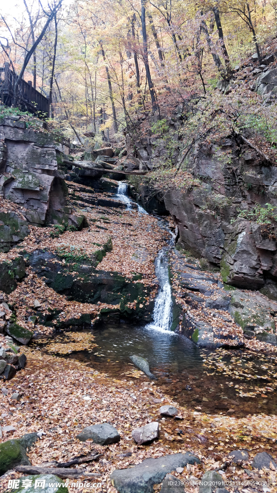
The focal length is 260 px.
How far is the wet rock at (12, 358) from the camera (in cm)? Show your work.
Edges: (5, 358), (18, 358)
True span ≈ 29.9 cm
Apparent span = 18 - 5 = 13 px
Depth = focal length × true span / apparent span = 260 × 29.9 / 13 = 598.0 cm
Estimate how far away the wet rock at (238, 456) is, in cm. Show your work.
Edges: (229, 455), (247, 451)
True span ≈ 27.0 cm
Apparent span = √((247 - 229)² + (455 - 451)²) = 18 px
Depth = focal length × true span / apparent span = 260 × 27.0 / 18 = 390.0 cm
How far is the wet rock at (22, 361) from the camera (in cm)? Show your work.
Edges: (23, 353), (18, 370)
True span ≈ 41.2 cm
Apparent span = √((23 - 18)² + (370 - 353)²) = 18 px
Depth = focal length × true span / apparent span = 260 × 41.2 / 18 = 595.1 cm
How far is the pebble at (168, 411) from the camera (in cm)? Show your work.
Edges: (159, 410), (177, 411)
True span ≈ 35.1 cm
Apparent span = √((177 - 159)² + (411 - 410)²) = 18 px
Depth = focal length × true span / apparent span = 260 × 35.1 / 18 = 507.0 cm
